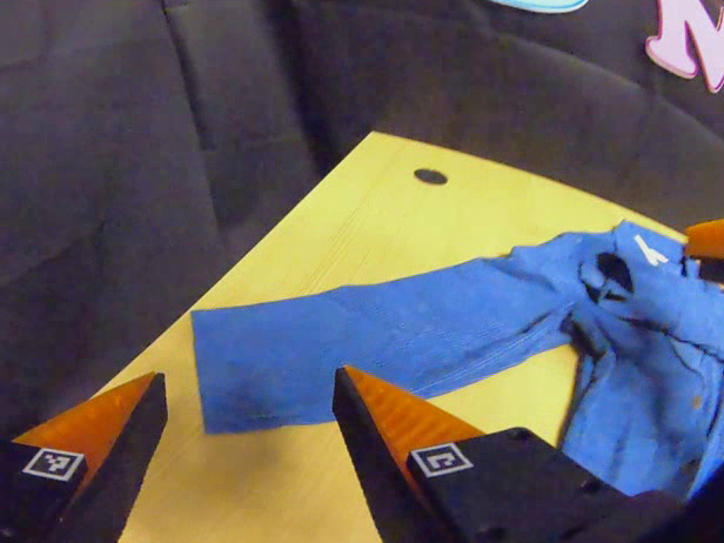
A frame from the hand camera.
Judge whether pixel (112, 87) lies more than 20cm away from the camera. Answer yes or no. Yes
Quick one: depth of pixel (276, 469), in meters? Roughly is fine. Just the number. 0.22
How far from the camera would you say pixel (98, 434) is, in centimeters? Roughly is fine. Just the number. 8
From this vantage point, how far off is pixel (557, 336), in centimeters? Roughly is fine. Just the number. 34
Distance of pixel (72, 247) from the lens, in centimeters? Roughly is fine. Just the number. 51
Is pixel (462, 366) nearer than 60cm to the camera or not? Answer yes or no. Yes
